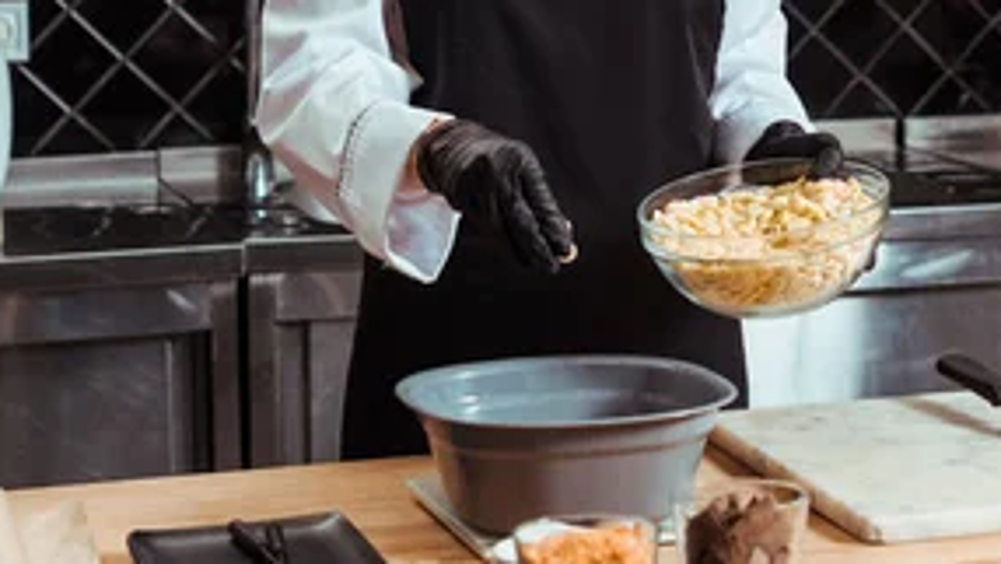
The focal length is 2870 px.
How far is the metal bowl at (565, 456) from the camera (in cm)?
213.1
